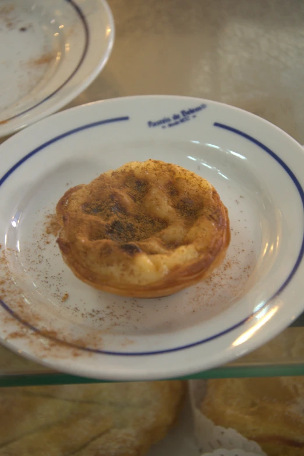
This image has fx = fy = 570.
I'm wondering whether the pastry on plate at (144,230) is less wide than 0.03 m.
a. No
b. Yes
a
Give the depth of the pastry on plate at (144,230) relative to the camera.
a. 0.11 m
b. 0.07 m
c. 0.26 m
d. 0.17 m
c
